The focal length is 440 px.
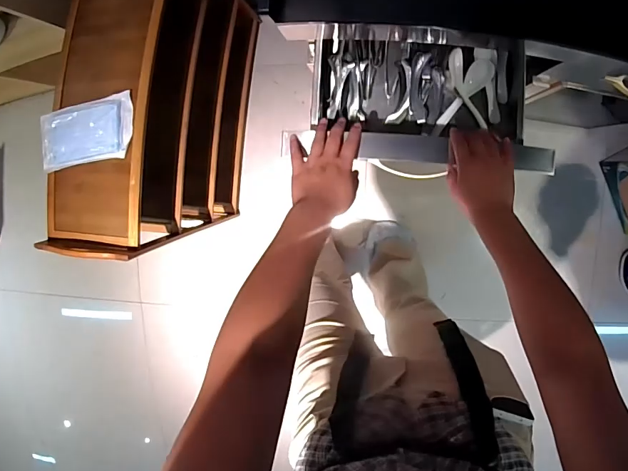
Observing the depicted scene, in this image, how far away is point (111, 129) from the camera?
76.7 cm

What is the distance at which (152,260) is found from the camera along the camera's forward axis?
144.6 centimetres

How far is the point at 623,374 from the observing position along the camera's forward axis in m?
1.394

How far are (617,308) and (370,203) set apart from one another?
98.3 cm

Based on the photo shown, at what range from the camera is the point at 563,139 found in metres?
1.273

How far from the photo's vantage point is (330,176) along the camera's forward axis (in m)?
0.544

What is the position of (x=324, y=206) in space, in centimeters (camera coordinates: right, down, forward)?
(1.2, -3.4, 51.5)

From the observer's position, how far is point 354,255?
1366mm

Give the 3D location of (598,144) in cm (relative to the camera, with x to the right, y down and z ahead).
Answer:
(94.8, -33.7, 123.7)

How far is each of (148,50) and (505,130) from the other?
66.8 cm

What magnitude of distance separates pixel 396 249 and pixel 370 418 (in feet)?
2.977

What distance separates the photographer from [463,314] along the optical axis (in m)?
1.249

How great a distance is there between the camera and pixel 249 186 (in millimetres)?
1398

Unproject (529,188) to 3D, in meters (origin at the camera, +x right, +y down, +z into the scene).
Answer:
(0.704, -0.168, 1.314)

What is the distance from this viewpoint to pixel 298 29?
0.588 meters
